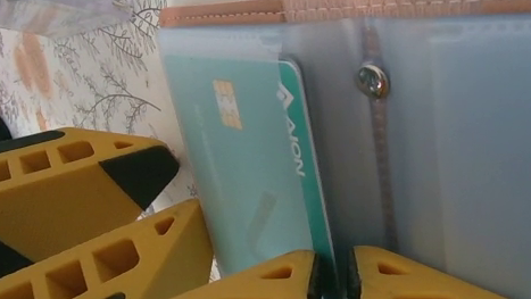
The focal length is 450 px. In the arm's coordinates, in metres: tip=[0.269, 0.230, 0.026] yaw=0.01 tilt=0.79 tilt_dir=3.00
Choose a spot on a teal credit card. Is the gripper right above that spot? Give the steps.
Teal credit card: at (252, 165)
Where the gripper would land: (334, 270)
Offset right in the image ≈ -0.023 m
Offset up in the image ≈ 0.017 m
Image right, in the arm's axes = (cos(yaw), sin(yaw)) = (cos(0.01), sin(0.01)) = (1.000, 0.010)
Image up, in the arm's axes = (-sin(yaw), cos(yaw)) = (-0.010, 1.000)
Move = offset right × image right + offset up × image up = -0.023 × (1.000, 0.010) + 0.017 × (-0.010, 1.000) = (-0.023, 0.017) m
New position = tip + move = (0.269, 0.230) + (-0.023, 0.017) = (0.246, 0.247) m
Length of the move = √((-0.023)² + 0.017²) = 0.029 m
Lined up (within 0.02 m)? 0.029 ≥ 0.02, so no
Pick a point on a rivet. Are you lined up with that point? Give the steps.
Rivet: at (371, 79)
Where the gripper would land: (334, 270)
Offset right in the image ≈ 0.005 m
Offset up in the image ≈ 0.042 m
Image right, in the arm's axes = (cos(yaw), sin(yaw)) = (cos(0.01), sin(0.01)) = (1.000, 0.010)
Image up, in the arm's axes = (-sin(yaw), cos(yaw)) = (-0.010, 1.000)
Move = offset right × image right + offset up × image up = 0.005 × (1.000, 0.010) + 0.042 × (-0.010, 1.000) = (0.005, 0.042) m
New position = tip + move = (0.269, 0.230) + (0.005, 0.042) = (0.274, 0.272) m
Length of the move = √(0.005² + 0.042²) = 0.042 m
Lined up (within 0.02 m)? 0.042 ≥ 0.02, so no
